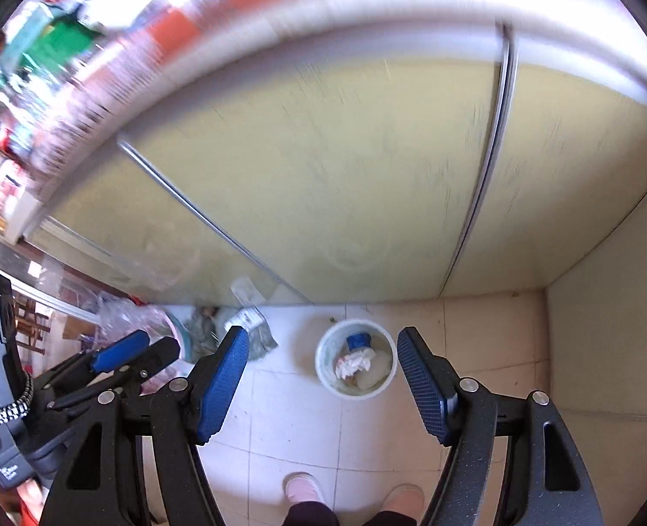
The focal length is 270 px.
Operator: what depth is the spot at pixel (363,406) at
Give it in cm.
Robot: approximately 63.6 cm
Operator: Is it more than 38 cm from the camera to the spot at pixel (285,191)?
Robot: nope
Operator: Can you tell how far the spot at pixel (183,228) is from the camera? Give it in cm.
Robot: approximately 31.7 cm
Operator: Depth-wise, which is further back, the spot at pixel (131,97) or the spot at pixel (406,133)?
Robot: the spot at pixel (406,133)
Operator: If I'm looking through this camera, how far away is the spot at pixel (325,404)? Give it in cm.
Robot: approximately 66.8 cm
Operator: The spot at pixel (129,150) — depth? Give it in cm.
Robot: approximately 17.0 cm
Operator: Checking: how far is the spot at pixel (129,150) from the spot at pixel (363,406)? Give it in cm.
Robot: approximately 73.3 cm
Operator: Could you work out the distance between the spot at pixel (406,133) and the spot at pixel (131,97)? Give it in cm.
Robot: approximately 18.5 cm
